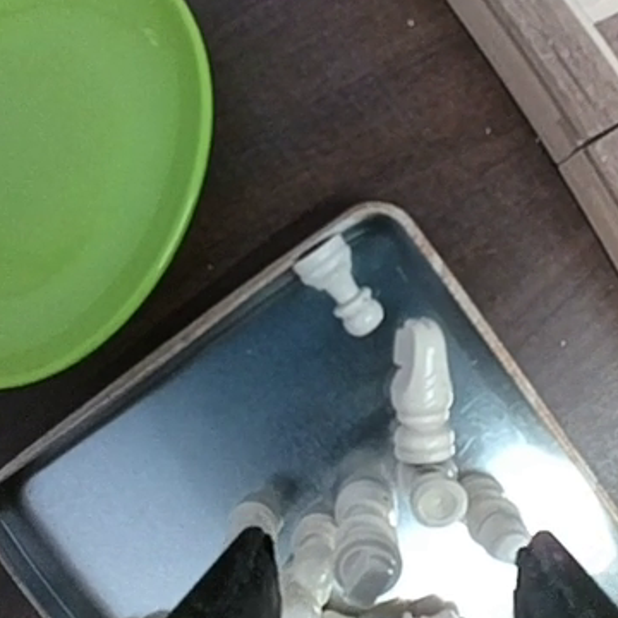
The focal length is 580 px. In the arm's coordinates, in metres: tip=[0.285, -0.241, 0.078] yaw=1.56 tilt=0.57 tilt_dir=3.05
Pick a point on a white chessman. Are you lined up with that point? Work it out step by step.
White chessman: at (325, 268)
Spot straight below the gripper: (385, 474)
Offset right in the picture ≈ -0.017 m
Offset up in the picture ≈ 0.058 m
Picture right, in the arm's axes = (cos(yaw), sin(yaw)) = (cos(1.56), sin(1.56)) = (0.011, 1.000)
Picture up, in the arm's axes = (-sin(yaw), cos(yaw)) = (-1.000, 0.011)
Move = offset right * picture right + offset up * picture up = -0.017 * (0.011, 1.000) + 0.058 * (-1.000, 0.011) = (-0.058, -0.016) m
Goal = tip + move = (0.285, -0.241) + (-0.058, -0.016) = (0.227, -0.257) m
Distance to move = sqrt((-0.058)^2 + (-0.016)^2) = 0.060 m
Lined up (within 0.02 m)? 0.060 >= 0.02, so no
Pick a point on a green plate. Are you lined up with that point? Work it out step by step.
Green plate: at (26, 143)
Spot straight below the gripper: (385, 474)
Offset right in the picture ≈ -0.119 m
Offset up in the picture ≈ 0.100 m
Picture right, in the arm's axes = (cos(yaw), sin(yaw)) = (cos(1.56), sin(1.56)) = (0.011, 1.000)
Picture up, in the arm's axes = (-sin(yaw), cos(yaw)) = (-1.000, 0.011)
Move = offset right * picture right + offset up * picture up = -0.119 * (0.011, 1.000) + 0.100 * (-1.000, 0.011) = (-0.101, -0.118) m
Goal = tip + move = (0.285, -0.241) + (-0.101, -0.118) = (0.184, -0.359) m
Distance to move = sqrt((-0.101)^2 + (-0.118)^2) = 0.155 m
Lined up (within 0.02 m)? 0.155 >= 0.02, so no
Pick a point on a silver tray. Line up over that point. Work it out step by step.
Silver tray: at (103, 521)
Spot straight below the gripper: (385, 474)
Offset right in the picture ≈ -0.089 m
Offset up in the picture ≈ -0.021 m
Picture right, in the arm's axes = (cos(yaw), sin(yaw)) = (cos(1.56), sin(1.56)) = (0.011, 1.000)
Picture up, in the arm's axes = (-sin(yaw), cos(yaw)) = (-1.000, 0.011)
Move = offset right * picture right + offset up * picture up = -0.089 * (0.011, 1.000) + (-0.021) * (-1.000, 0.011) = (0.020, -0.089) m
Goal = tip + move = (0.285, -0.241) + (0.020, -0.089) = (0.305, -0.330) m
Distance to move = sqrt(0.020^2 + (-0.089)^2) = 0.091 m
Lined up before the move (within 0.02 m)? 0.091 >= 0.02, so no
